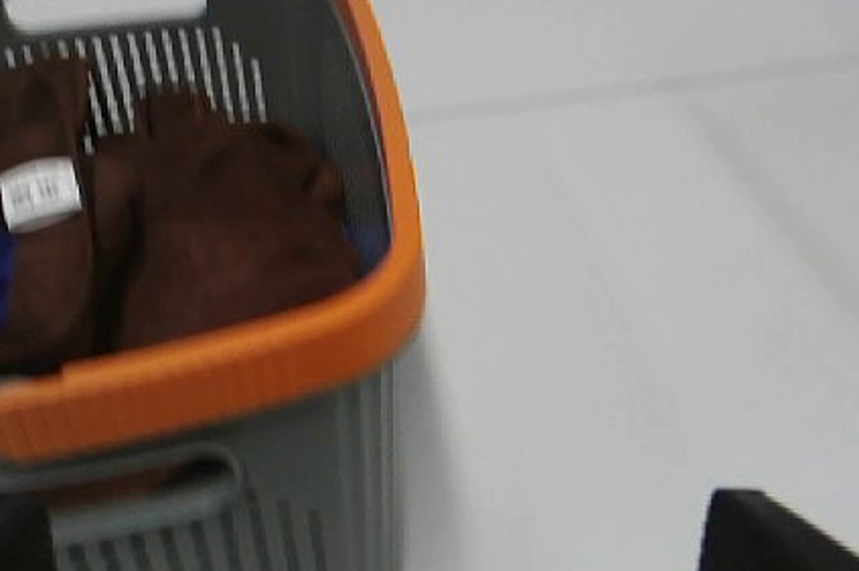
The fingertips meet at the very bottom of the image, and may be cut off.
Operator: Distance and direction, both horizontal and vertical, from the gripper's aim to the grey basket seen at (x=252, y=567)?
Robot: Left: 4.2 cm / down: 15.1 cm.
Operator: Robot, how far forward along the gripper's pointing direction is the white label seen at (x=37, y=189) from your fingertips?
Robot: 34.7 cm.
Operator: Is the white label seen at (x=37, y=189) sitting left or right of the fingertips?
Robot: Left.
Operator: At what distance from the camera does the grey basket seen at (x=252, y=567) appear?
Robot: 37.0 cm.
